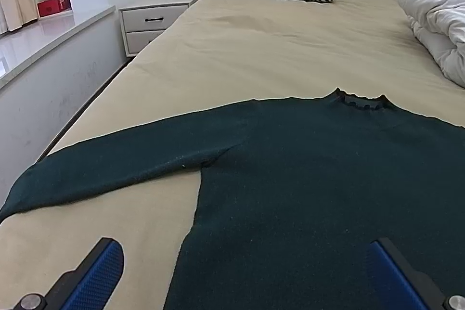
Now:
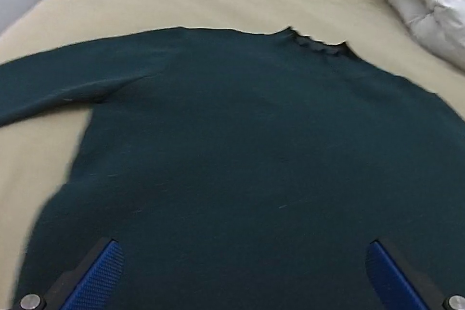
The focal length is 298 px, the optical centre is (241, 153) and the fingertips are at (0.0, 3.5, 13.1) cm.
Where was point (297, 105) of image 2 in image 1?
[351, 157]
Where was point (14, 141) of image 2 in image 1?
[142, 198]
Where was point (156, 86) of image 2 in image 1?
[246, 153]
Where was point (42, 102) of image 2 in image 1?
[160, 168]
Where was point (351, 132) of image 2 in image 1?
[392, 173]
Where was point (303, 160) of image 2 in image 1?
[358, 198]
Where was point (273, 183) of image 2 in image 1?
[338, 216]
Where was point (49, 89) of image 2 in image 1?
[162, 157]
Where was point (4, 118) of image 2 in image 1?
[128, 180]
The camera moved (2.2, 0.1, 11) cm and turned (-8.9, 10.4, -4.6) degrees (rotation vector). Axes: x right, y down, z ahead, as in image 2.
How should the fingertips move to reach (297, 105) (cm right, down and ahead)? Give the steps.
In image 1: (351, 157)
Lens distortion: too large to triangulate
Depth ≈ 30.7 cm
Right of the camera = (x - centre x) × depth / focal length = (297 - 241) × 30.7 / 298 = 5.8 cm
Down from the camera = (y - centre y) × depth / focal length = (105 - 153) × 30.7 / 298 = -4.9 cm
From the fingertips = (right, down, depth) - fingertips = (5.8, -4.9, 30.7) - (0.0, 3.5, 13.1) = (5.8, -8.4, 17.6) cm
Between the fingers? no
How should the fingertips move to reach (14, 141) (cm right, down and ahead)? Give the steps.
In image 1: (142, 198)
Lens distortion: too large to triangulate
Depth ≈ 21.2 cm
Right of the camera ≈ -20.7 cm
Down from the camera ≈ -1.0 cm
From the fingertips = (right, down, depth) - fingertips = (-20.7, -1.0, 21.2) - (0.0, 3.5, 13.1) = (-20.7, -4.5, 8.1) cm
Between the fingers? no
